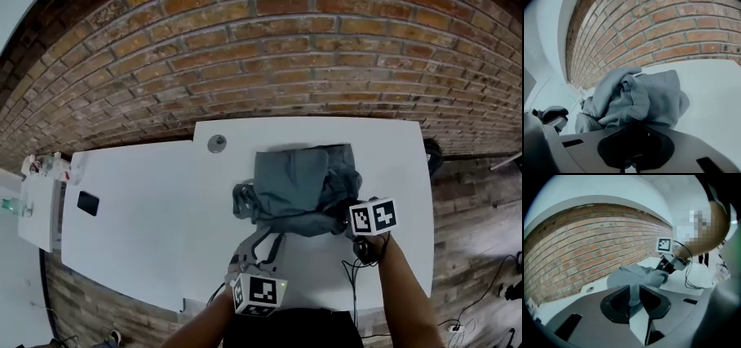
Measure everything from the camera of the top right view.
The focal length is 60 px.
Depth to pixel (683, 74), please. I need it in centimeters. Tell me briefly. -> In this image, the depth of pixel (683, 74) is roughly 16.2 cm.
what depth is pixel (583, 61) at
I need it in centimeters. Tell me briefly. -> The depth of pixel (583, 61) is 62.1 cm.
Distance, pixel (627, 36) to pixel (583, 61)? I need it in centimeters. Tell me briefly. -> The vector from pixel (627, 36) to pixel (583, 61) has a length of 63.9 cm.
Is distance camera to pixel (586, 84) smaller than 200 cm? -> yes
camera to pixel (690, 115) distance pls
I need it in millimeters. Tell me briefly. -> Measured from the camera, pixel (690, 115) is 79 mm away.
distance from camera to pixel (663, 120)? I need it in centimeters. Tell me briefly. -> The z-distance from the camera to pixel (663, 120) is 9.4 cm.
